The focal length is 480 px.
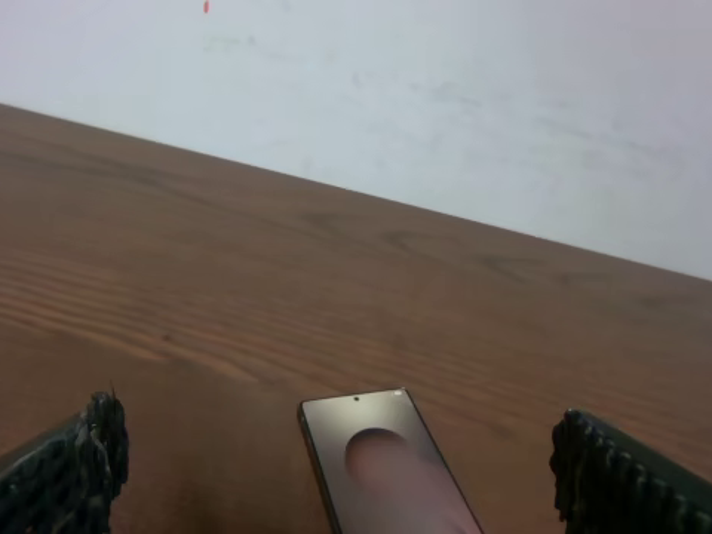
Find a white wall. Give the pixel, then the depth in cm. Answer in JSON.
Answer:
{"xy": [465, 103], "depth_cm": 55.6}

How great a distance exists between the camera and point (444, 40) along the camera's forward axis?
52.3 cm

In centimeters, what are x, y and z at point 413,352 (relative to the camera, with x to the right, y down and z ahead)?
(4.5, 6.7, 38.1)

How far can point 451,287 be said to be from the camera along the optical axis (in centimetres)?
48.0

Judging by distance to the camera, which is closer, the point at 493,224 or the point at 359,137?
the point at 359,137

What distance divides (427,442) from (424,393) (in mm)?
54

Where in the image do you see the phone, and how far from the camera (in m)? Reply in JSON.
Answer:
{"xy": [338, 430], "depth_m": 0.289}

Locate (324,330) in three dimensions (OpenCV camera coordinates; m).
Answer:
(-0.025, 0.049, 0.378)

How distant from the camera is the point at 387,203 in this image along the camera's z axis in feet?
2.00

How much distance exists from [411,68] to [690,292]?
1.480 ft

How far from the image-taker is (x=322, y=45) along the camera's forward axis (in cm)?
53.0

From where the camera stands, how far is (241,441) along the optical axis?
0.908 ft

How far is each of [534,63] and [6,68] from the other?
610 millimetres

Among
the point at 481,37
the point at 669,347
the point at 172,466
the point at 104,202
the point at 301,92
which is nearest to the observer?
the point at 172,466

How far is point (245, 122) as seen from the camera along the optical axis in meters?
0.58

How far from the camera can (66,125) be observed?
576 mm

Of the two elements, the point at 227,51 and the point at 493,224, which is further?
the point at 493,224

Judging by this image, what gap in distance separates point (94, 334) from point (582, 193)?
0.56 meters

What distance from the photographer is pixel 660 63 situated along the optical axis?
0.53m
